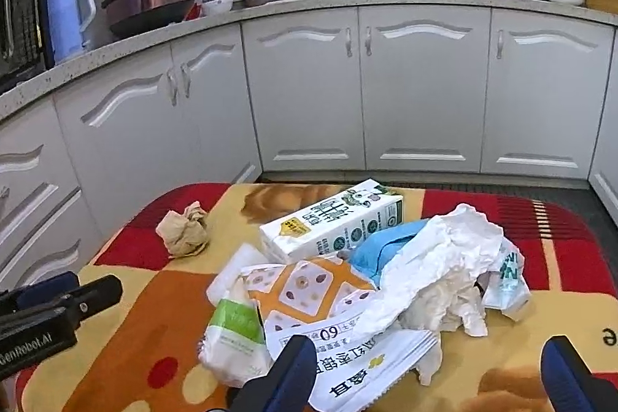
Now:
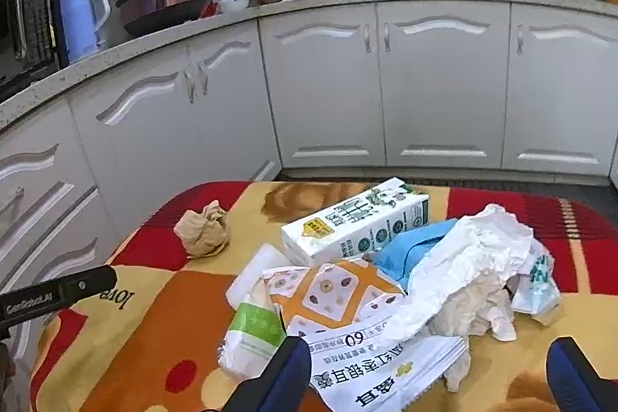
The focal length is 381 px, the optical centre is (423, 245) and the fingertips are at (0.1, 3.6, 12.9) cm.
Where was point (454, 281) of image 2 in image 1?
[424, 277]
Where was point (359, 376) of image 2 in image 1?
[333, 369]
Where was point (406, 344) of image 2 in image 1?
[378, 338]
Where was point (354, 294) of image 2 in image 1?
[329, 290]
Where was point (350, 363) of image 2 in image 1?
[325, 356]
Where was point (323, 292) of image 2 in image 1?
[299, 288]
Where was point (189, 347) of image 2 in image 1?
[171, 343]
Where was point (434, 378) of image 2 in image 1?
[405, 370]
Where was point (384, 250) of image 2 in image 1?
[358, 249]
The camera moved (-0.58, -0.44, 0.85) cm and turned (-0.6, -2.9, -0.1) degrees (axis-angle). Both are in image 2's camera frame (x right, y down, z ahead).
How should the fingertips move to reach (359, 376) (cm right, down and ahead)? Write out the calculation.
In image 1: (333, 369)
Lens distortion: small
With the camera's turn undone = (333, 369) rotated by (0.6, 2.9, 0.1) degrees = (353, 363)
Disparity in y = 363 - 376 = -13 px
Pixels from centre = 363 - 245 = 118 px
Depth = (focal length * move down - pixels from centre * move ahead) / disparity = (381 * (-0.44) - 118 * 0.85) / (-13) = (-167.64 - 100.3) / (-13) = -267.94 / (-13) = 20.6 cm
Right of the camera: about -3.7 cm
Down from the camera: about 7.5 cm
From the fingertips = (right, down, depth) - fingertips = (-3.7, 7.5, 20.6) - (0.1, 3.6, 12.9) = (-3.8, 3.9, 7.7) cm
Between the fingers? no
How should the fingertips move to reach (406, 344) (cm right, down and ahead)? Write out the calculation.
In image 1: (378, 338)
Lens distortion: small
With the camera's turn undone = (378, 338) rotated by (0.6, 2.9, 0.1) degrees = (397, 333)
Disparity in y = 333 - 344 = -11 px
Pixels from centre = 333 - 245 = 88 px
Depth = (focal length * move down - pixels from centre * move ahead) / disparity = (381 * (-0.44) - 88 * 0.85) / (-11) = (-167.64 - 74.8) / (-11) = -242.44 / (-11) = 22.0 cm
Right of the camera: about -1.0 cm
Down from the camera: about 5.9 cm
From the fingertips = (right, down, depth) - fingertips = (-1.0, 5.9, 22.0) - (0.1, 3.6, 12.9) = (-1.1, 2.3, 9.1) cm
Between the fingers? no
